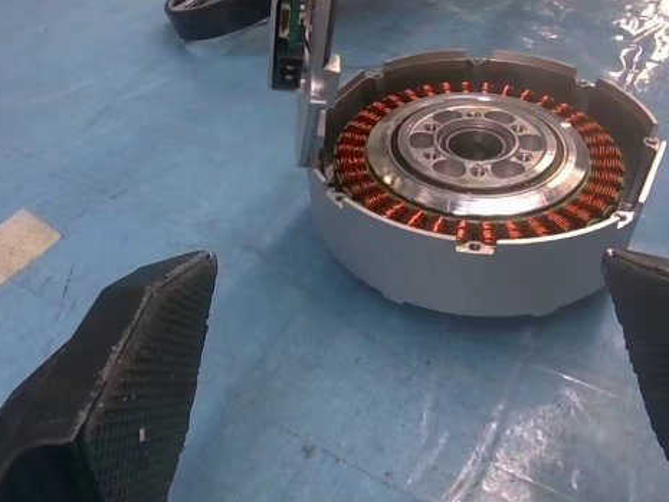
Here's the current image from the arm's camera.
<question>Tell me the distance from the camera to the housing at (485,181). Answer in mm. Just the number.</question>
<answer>141</answer>
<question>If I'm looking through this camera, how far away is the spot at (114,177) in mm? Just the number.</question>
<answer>202</answer>
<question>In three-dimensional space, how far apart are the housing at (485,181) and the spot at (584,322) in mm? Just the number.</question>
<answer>44</answer>
